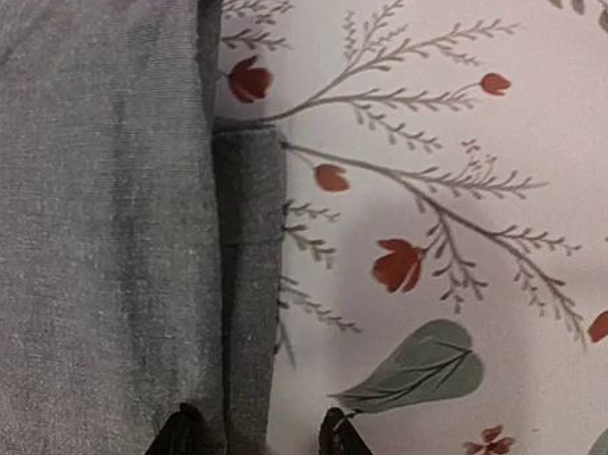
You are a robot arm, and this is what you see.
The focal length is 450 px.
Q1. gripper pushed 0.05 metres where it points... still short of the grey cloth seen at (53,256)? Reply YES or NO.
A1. NO

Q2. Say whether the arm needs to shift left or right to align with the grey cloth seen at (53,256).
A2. left

